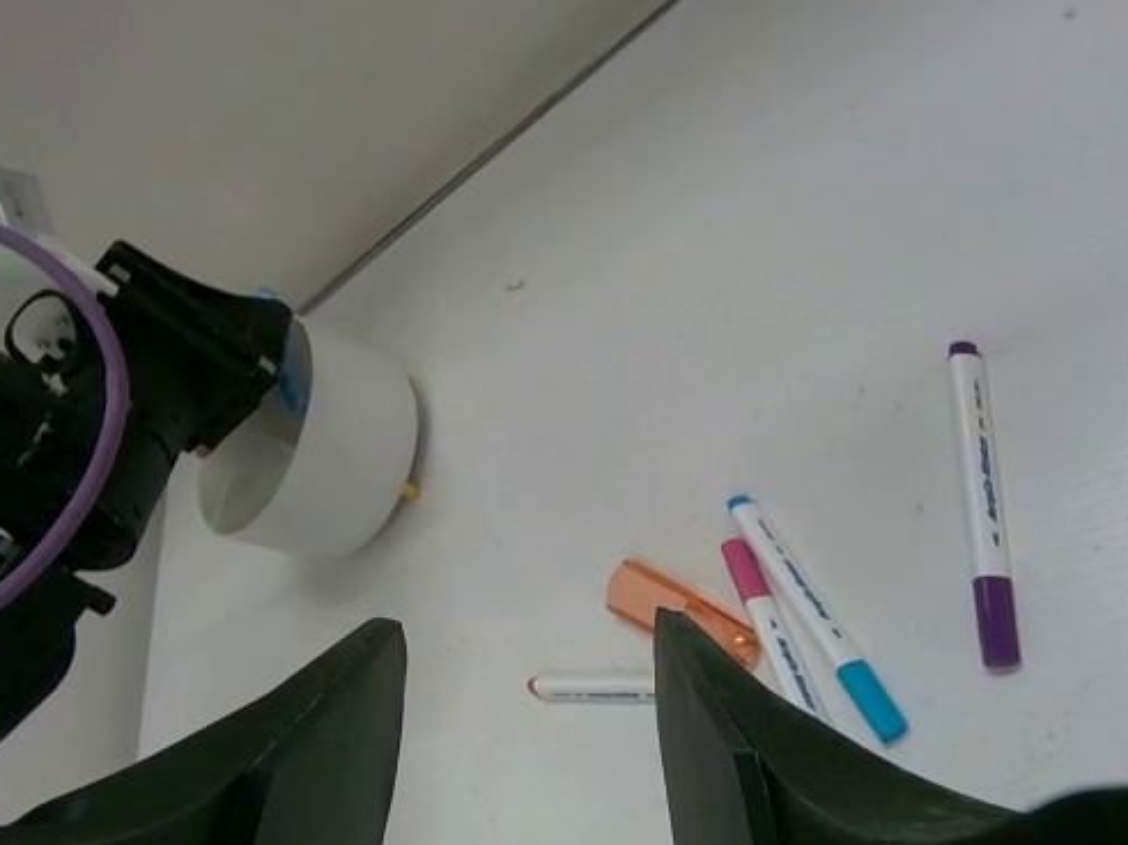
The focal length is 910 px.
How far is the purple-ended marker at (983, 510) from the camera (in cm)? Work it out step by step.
Actual span: about 12.4 cm
Endpoints: (964, 344), (1002, 668)
Apparent span = sqrt((1002 - 964)^2 + (668 - 344)^2) = 326 px
Depth = focal length * actual span / apparent span = 910 * 12.4 / 326 = 34.6 cm
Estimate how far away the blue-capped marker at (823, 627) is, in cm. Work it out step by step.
Actual span: about 12.3 cm
Endpoints: (734, 499), (899, 737)
Apparent span = sqrt((899 - 734)^2 + (737 - 499)^2) = 290 px
Depth = focal length * actual span / apparent span = 910 * 12.3 / 290 = 38.6 cm
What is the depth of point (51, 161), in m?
0.645
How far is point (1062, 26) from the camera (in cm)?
35.6
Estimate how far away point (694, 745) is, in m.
0.103
